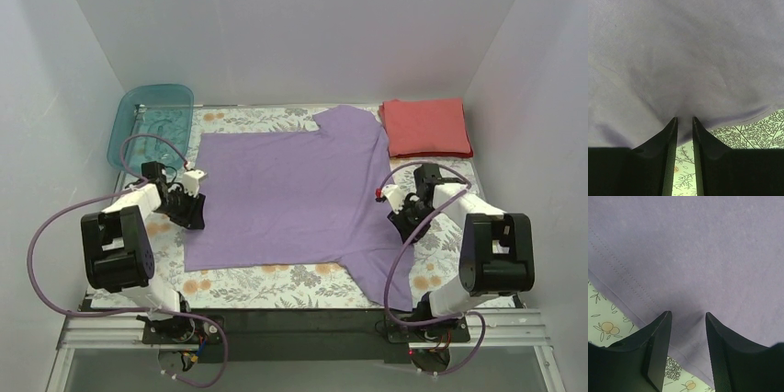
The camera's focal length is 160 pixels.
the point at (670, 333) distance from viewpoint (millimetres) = 143
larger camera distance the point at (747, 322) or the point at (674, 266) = point at (747, 322)
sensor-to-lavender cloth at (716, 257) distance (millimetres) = 143
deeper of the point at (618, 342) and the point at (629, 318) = point at (629, 318)
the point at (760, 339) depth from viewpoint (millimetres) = 188
